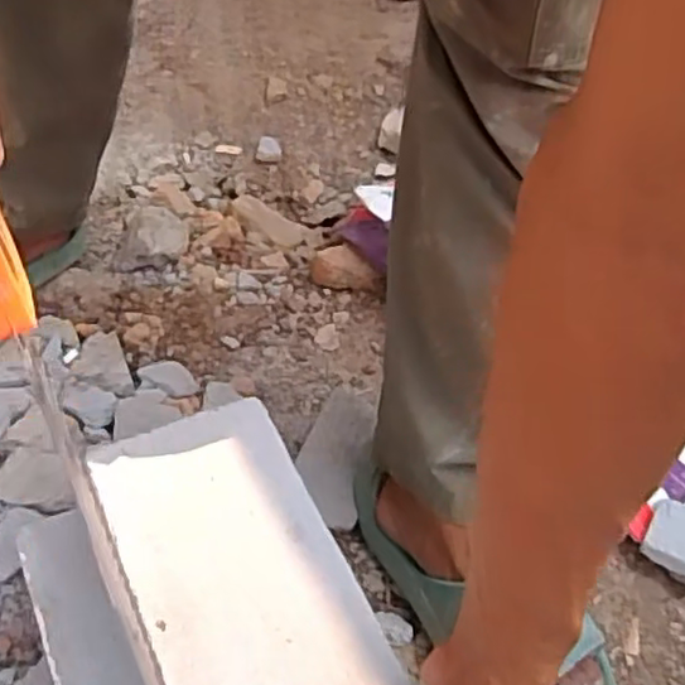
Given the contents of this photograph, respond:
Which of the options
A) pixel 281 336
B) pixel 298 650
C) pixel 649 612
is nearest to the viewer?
pixel 298 650

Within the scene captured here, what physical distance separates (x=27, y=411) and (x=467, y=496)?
0.41 meters

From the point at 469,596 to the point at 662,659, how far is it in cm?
37.9

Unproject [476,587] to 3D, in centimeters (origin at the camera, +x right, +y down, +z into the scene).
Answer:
(6.4, 11.9, 39.9)

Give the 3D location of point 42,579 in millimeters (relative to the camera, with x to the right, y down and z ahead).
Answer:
(-218, 172, 572)

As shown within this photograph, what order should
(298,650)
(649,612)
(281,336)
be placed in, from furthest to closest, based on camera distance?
(281,336) > (649,612) > (298,650)

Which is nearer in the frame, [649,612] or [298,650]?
[298,650]

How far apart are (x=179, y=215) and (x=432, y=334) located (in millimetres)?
492

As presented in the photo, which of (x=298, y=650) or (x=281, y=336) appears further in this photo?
(x=281, y=336)

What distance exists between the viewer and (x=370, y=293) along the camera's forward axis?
95.3 cm

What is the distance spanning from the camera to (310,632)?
506 mm

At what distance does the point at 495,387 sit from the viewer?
1.118 feet

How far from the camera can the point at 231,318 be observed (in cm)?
90.2

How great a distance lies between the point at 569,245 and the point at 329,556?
323 mm

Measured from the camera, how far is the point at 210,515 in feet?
1.79

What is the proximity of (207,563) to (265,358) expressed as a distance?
378 mm

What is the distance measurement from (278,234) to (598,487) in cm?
74.1

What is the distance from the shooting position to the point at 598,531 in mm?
338

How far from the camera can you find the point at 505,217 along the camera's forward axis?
1.791ft

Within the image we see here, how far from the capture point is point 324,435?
773 millimetres

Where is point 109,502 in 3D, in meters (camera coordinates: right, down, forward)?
(-0.157, 0.108, 0.532)

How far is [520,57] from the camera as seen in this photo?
0.48 m

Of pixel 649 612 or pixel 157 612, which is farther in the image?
pixel 649 612
